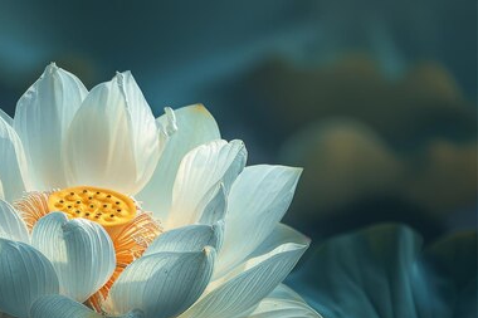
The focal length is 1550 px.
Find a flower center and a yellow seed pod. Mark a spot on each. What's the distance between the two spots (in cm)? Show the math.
Flower center: pixel (102, 213), depth ≈ 62.5 cm
Yellow seed pod: pixel (94, 205), depth ≈ 63.3 cm
Offset across the image ≈ 0.4 cm
Depth offset = 63.3 − 62.5 = 0.8 cm
Total distance = √(offset across the image² + depth offset²) = √(0.4² + 0.8²) = 0.9 cm
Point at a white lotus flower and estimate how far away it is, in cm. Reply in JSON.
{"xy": [82, 275], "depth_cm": 56.7}
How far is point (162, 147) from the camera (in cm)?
65.8
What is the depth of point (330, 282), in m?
0.749
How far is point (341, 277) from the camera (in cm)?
75.2
